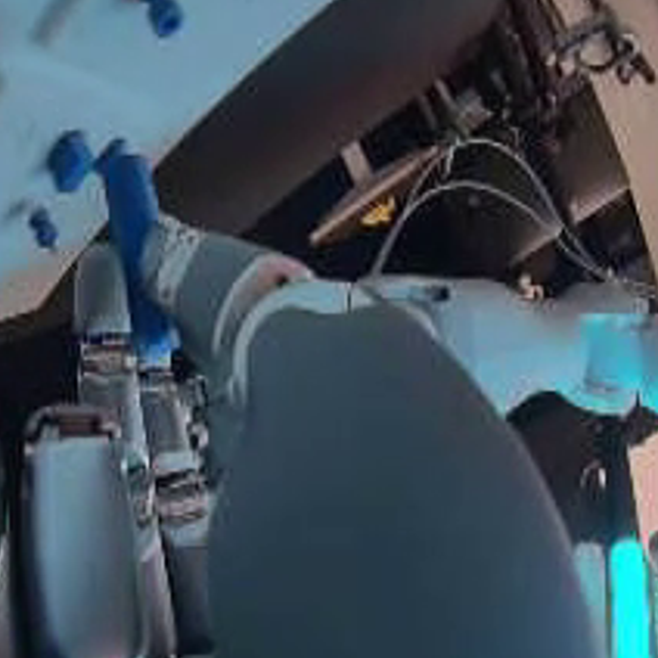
Looking at this photo, is the point at (48, 131) or the point at (491, 355) farther from where the picture was taken? Use a full sentence.
Between the point at (48, 131) and the point at (491, 355), the object deeper in the scene is the point at (491, 355).

How far back from the point at (54, 29) is the point at (259, 156) along the optical axis, in m? Use a full sentence.
The point at (259, 156) is more remote from the camera than the point at (54, 29) by 0.310 meters.

Relative to the camera, is the point at (342, 38) nearer than the point at (215, 206)?
Yep

Could you estimate how far the point at (57, 141) is from the camera, in m? Use a full sentence.
In this image, the depth of the point at (57, 141) is roughly 0.179 meters.

how far is it the point at (259, 156) to the point at (491, 355)
Measure in m. Use a full sentence.
The Euclidean distance from the point at (259, 156) to the point at (491, 355) measures 0.282 meters.

